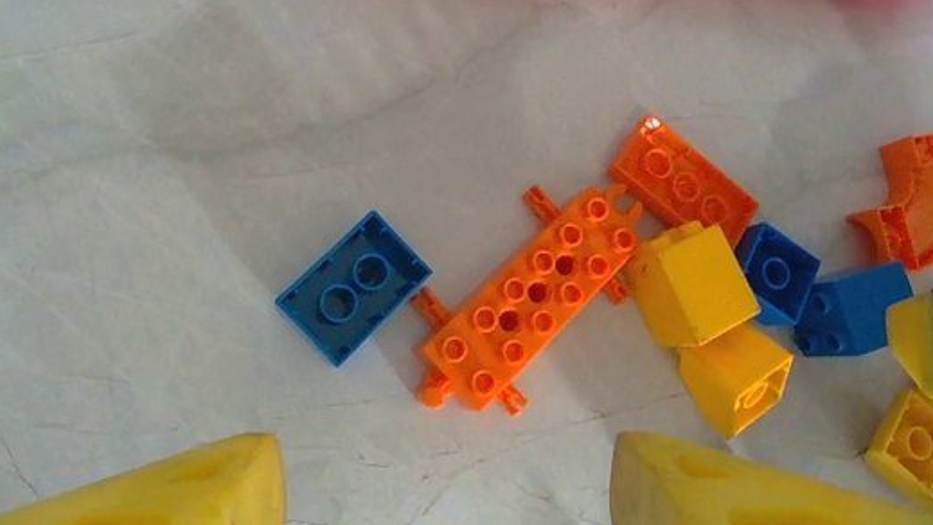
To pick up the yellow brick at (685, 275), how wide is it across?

4.3 centimeters

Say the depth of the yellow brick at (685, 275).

27.2 centimeters

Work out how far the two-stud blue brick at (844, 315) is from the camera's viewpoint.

28.7 centimeters

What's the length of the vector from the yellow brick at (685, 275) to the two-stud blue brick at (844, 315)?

7.5 centimeters

